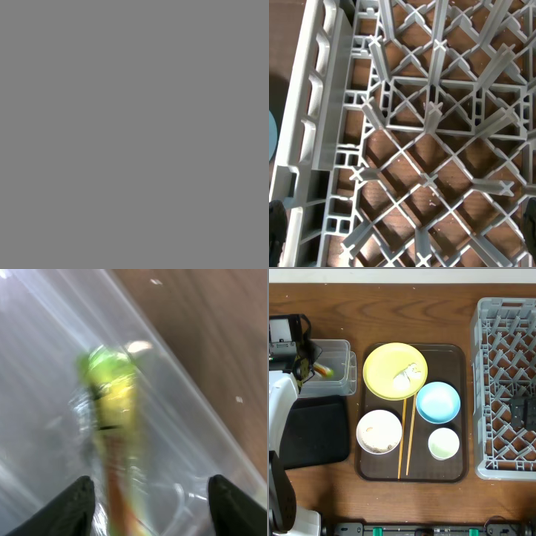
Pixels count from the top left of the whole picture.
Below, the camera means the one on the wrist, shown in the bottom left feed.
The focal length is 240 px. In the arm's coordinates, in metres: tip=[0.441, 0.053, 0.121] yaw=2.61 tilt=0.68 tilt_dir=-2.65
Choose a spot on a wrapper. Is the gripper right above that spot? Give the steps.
Wrapper: at (108, 410)
Spot straight below the gripper: (92, 456)
Gap right in the image ~ 0.013 m
Gap up in the image ~ 0.041 m
Image right, in the arm's axes = (cos(yaw), sin(yaw)) = (cos(2.61), sin(2.61)) = (-0.862, 0.507)
Image up, in the arm's axes = (-sin(yaw), cos(yaw)) = (-0.507, -0.862)
Move = gap right * image right + gap up * image up = 0.013 * (-0.862, 0.507) + 0.041 * (-0.507, -0.862) = (-0.032, -0.029) m
Target = tip + move = (0.441, 0.053) + (-0.032, -0.029) = (0.409, 0.024) m
Length of the move = sqrt((-0.032)**2 + (-0.029)**2) = 0.043 m
Lined up (within 0.02 m)? 0.043 >= 0.02, so no
